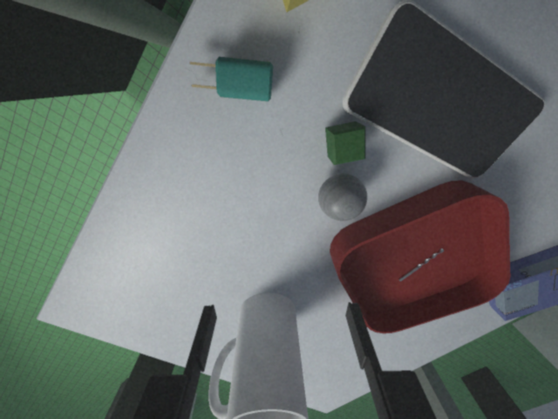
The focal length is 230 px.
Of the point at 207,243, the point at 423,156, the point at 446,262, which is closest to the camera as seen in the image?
the point at 423,156

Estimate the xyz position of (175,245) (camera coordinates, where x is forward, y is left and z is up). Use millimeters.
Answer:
(233, 106, -37)

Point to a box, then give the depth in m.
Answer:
[529,285], 0.251 m

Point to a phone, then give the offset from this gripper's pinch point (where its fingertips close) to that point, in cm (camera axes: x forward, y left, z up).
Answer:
[439, 92], offset (4.9, -11.5, 13.5)

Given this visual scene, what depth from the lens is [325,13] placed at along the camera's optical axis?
5.75 inches

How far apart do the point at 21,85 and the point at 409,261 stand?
822 mm

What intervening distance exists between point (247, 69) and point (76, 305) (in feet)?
1.07

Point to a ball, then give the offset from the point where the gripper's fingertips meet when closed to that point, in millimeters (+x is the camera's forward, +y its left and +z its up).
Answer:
[343, 197], offset (55, -47, 60)

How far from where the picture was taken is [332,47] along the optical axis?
155mm

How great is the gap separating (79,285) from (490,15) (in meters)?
0.43

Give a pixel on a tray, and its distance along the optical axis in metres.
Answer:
(437, 280), 0.272 metres

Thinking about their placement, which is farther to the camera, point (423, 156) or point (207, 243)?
point (207, 243)

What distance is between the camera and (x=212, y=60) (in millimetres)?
156

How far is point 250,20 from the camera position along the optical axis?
14.6 centimetres

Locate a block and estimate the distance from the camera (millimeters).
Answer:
(345,142), 164 millimeters

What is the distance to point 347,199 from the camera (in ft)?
0.56

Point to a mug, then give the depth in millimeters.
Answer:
(262, 363), 206 millimeters

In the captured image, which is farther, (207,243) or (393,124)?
(207,243)

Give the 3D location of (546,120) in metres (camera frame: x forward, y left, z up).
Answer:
(0.186, -0.218, 0.072)

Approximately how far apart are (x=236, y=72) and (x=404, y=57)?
112 millimetres

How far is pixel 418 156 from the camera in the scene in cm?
19.7

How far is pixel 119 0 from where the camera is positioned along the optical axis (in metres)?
0.46

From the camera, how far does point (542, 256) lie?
0.25 metres
